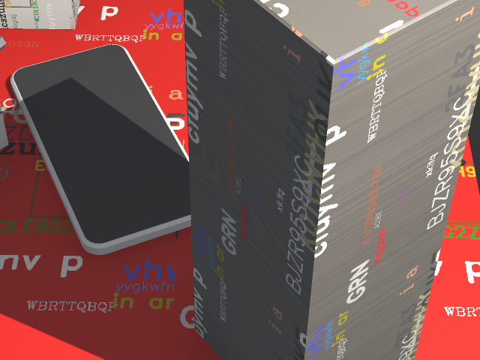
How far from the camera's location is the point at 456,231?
0.540m

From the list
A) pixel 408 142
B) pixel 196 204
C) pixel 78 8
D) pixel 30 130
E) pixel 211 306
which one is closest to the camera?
pixel 408 142

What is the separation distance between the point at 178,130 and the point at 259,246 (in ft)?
0.669

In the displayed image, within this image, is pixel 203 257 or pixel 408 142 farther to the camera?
pixel 203 257

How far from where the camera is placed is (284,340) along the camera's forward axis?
16.38 inches

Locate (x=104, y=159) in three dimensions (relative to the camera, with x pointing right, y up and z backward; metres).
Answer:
(-0.072, 0.011, -0.561)

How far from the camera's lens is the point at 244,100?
13.87 inches

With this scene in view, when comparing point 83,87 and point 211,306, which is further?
point 83,87

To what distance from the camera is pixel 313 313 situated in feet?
1.277

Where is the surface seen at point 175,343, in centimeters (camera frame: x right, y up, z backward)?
(-3.0, -7.6, -49.2)

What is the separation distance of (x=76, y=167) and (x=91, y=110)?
0.144ft

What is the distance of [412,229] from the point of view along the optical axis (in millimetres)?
399

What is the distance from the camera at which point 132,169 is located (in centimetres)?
55.6

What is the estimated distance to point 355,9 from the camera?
315 mm

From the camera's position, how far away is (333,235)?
14.24 inches

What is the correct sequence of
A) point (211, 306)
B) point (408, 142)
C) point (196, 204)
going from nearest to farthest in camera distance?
point (408, 142) < point (196, 204) < point (211, 306)

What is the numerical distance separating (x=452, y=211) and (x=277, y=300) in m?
0.177

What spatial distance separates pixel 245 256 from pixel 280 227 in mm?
41

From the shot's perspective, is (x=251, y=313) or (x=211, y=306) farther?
(x=211, y=306)

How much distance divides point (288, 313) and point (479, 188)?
31.07 inches

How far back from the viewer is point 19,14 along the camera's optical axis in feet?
2.093

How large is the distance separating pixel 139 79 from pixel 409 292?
23.7 cm

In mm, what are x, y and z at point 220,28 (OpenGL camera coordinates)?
(-6, 49, -344)
